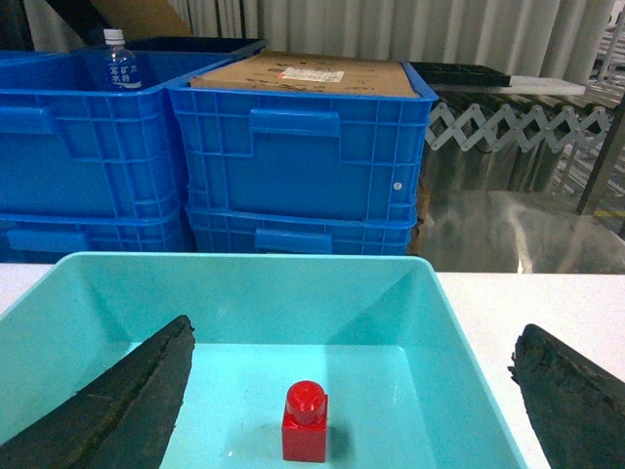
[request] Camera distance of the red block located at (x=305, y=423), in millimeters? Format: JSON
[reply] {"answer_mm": 262}
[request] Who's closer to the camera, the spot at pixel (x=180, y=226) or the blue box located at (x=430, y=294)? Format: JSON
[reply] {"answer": "blue box located at (x=430, y=294)"}
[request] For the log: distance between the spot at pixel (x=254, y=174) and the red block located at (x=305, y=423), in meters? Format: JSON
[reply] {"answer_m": 0.322}
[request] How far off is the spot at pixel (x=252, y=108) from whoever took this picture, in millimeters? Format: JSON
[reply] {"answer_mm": 451}
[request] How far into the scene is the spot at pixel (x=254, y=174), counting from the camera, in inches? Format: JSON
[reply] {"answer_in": 19.5}
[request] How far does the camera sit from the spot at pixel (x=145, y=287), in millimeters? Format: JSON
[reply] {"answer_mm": 352}
